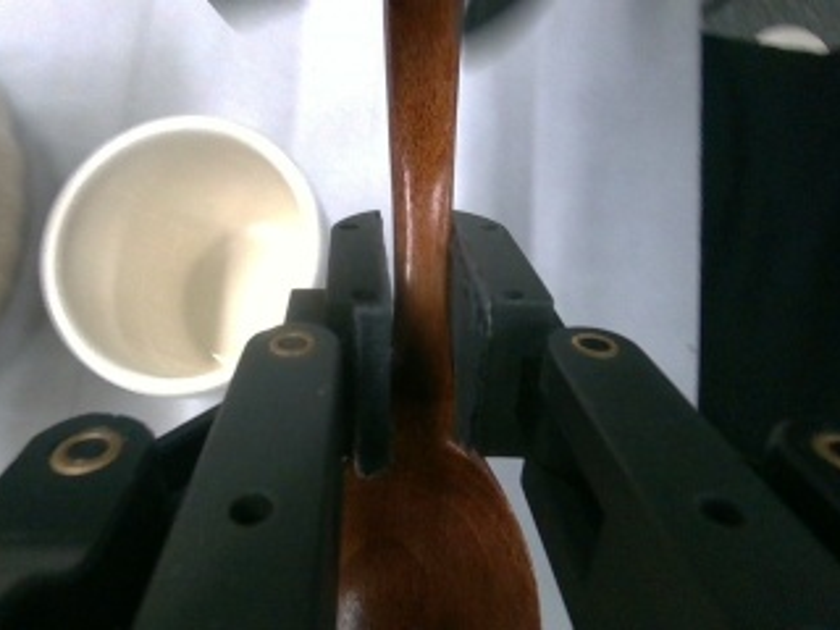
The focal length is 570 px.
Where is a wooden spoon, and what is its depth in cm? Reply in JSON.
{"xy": [437, 563], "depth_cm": 10.0}
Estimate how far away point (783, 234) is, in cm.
21.3
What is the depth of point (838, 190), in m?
0.21
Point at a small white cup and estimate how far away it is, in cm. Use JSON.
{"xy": [182, 245], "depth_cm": 17.5}
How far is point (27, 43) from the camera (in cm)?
22.1
